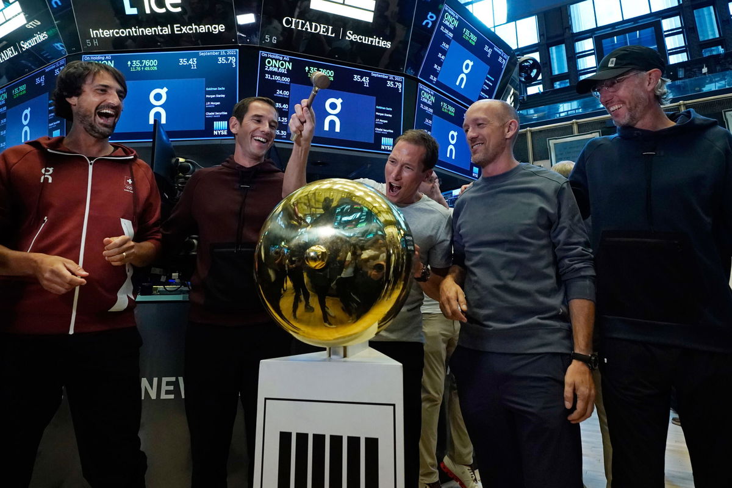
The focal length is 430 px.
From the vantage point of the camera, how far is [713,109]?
755 centimetres

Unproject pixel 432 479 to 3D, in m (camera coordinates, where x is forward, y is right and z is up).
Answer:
(2.06, 0.32, -1.13)

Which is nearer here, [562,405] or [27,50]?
[562,405]

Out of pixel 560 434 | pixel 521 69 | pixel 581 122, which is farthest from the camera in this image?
pixel 581 122

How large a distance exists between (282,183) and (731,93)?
9.12 meters

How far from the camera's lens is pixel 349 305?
2.36ft

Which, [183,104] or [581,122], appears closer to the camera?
[183,104]

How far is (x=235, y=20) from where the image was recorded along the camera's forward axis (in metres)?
3.06

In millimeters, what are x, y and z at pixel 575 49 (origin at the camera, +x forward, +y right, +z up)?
(11438, 5584, 5194)

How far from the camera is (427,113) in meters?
3.73

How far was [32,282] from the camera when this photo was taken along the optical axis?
1.27m

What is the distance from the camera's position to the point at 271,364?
2.67 ft

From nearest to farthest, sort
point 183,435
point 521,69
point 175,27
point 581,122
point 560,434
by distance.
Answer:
point 560,434, point 183,435, point 175,27, point 521,69, point 581,122

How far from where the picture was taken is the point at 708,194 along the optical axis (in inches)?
47.9

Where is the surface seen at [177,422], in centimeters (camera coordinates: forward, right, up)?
(173, -76, -72)

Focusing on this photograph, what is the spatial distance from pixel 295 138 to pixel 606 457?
2.07 metres

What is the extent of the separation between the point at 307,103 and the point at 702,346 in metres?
1.29

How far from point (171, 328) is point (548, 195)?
1.52 metres

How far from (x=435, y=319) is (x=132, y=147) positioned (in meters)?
2.53

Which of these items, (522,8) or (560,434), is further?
(522,8)

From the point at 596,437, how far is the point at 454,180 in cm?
247

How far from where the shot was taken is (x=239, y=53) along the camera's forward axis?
123 inches

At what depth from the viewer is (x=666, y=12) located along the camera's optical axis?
1042cm
